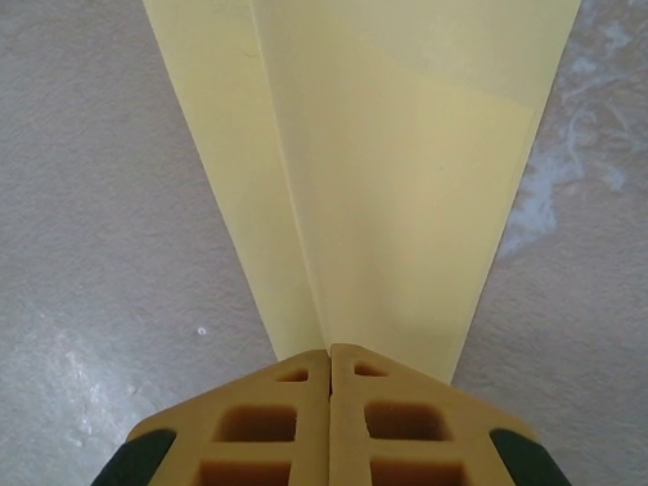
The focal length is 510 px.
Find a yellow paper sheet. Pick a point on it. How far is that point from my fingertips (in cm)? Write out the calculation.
Where the fingertips would meet: pixel (333, 371), depth ~ 9.4 cm
Yellow paper sheet: pixel (414, 5), depth ~ 11.5 cm
Ahead = object depth - fingertip depth = 11.5 - 9.4 = 2.1 cm
Right of the fingertips ~ 1.9 cm
Down from the fingertips ~ -7.6 cm
Distance = sqrt(ahead**2 + right**2 + down**2) = sqrt(2.1**2 + 1.9**2 + (-7.6)**2) = 8.1 cm
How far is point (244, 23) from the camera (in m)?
0.12
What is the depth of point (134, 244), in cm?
11.2
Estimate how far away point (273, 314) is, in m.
0.10
